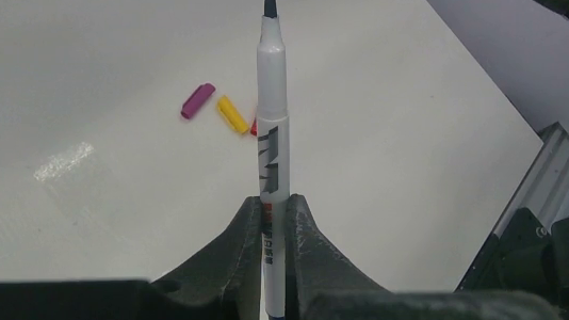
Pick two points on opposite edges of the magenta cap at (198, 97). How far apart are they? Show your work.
Physical size ≈ 4.3 cm
Endpoints: (182, 117), (210, 84)
Apparent size = √((210 - 182)² + (117 - 84)²) = 43 px
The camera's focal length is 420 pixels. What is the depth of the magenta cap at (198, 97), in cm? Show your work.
Distance = focal length × physical size / apparent size = 420 × 4.3 / 43 = 42.0 cm
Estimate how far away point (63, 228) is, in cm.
30.9
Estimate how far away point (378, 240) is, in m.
0.431
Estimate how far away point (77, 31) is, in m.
0.374
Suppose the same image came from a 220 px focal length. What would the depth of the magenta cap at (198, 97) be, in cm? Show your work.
Distance = focal length × physical size / apparent size = 220 × 4.3 / 43 = 22.0 cm
